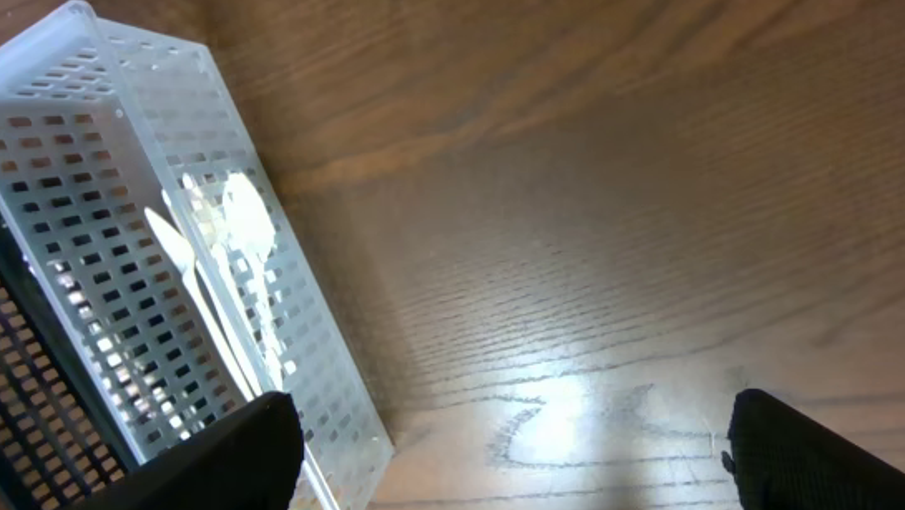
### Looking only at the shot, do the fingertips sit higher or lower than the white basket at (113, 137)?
Lower

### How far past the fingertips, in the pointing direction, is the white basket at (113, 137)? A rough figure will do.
Roughly 30cm

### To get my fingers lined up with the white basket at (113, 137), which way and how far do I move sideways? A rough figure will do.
Left 28cm

